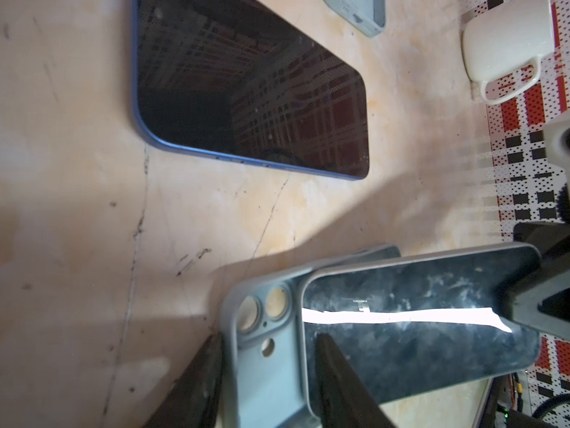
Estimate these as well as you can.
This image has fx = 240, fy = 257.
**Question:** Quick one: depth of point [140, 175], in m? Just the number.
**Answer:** 0.083

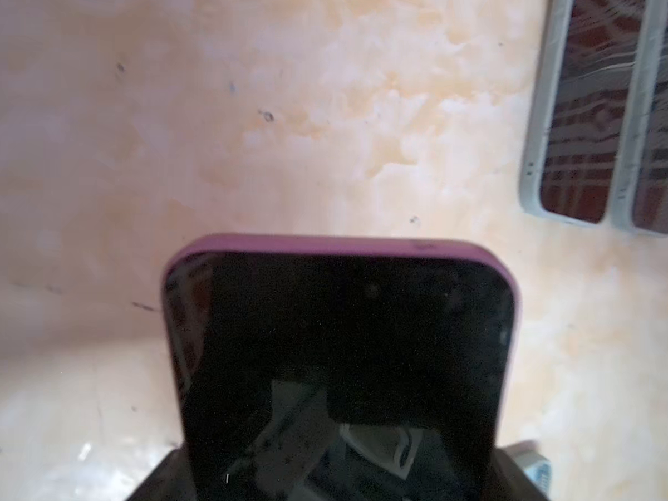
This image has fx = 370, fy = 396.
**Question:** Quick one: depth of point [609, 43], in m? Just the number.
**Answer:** 0.210

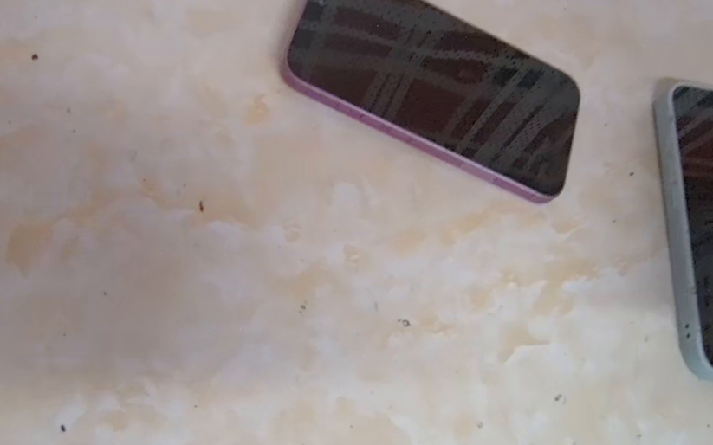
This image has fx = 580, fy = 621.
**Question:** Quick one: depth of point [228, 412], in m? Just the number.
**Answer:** 0.220

